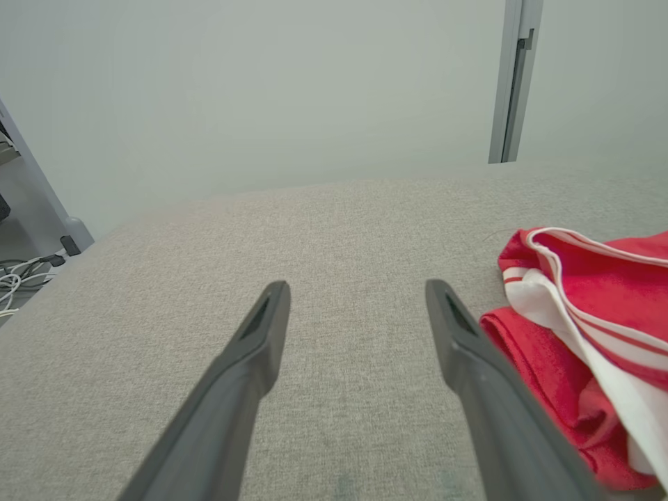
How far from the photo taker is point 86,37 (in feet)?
2.072

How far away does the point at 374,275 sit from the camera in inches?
10.21

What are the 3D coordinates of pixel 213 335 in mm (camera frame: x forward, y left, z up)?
(237, 82, -58)

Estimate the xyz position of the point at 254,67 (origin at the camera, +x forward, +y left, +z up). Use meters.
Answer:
(0.647, 0.144, 0.334)

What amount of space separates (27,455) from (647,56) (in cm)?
100.1

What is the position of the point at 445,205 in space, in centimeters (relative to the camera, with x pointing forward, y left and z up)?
(33.6, -11.2, 4.5)

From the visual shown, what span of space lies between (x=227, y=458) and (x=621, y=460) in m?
0.157

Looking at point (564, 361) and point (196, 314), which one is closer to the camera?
point (564, 361)

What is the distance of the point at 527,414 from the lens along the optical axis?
5.8cm

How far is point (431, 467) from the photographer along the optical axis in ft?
0.485

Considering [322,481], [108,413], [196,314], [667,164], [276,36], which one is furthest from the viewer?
[276,36]

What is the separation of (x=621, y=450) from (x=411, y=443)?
89 millimetres

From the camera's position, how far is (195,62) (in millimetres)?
648

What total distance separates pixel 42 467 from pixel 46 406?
44 mm

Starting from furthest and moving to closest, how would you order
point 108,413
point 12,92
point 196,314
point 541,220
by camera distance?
point 12,92 > point 541,220 > point 196,314 > point 108,413

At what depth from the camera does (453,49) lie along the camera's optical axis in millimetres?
614

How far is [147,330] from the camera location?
25.5cm

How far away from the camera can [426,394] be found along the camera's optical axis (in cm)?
17.5

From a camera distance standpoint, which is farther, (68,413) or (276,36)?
(276,36)

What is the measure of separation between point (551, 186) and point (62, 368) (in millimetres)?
451

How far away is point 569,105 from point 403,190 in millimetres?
533

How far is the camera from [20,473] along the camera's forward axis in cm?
18.3

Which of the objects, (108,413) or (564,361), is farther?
(108,413)
